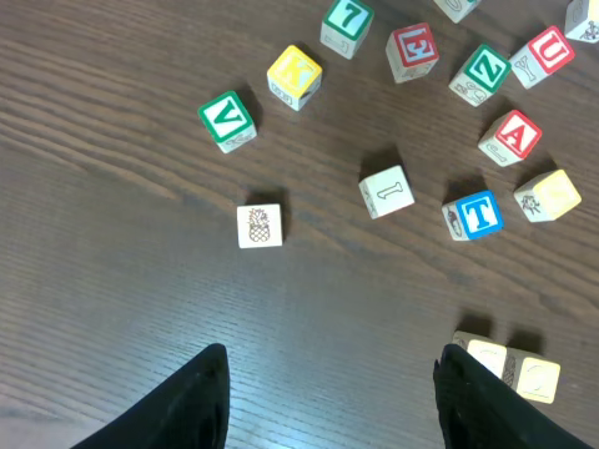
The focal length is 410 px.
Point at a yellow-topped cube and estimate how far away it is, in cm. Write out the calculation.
Pixel: (295, 72)
Opposite edges: (279, 96), (310, 58)
Size in pixels = √((310 − 279)² + (96 − 58)²) = 49 px
True size ≈ 3.5 cm
Depth = focal length × true size ÷ size in pixels = 410 × 3.5 ÷ 49 = 29.3 cm
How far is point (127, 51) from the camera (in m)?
0.318
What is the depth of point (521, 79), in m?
0.341
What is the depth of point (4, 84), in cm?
30.9
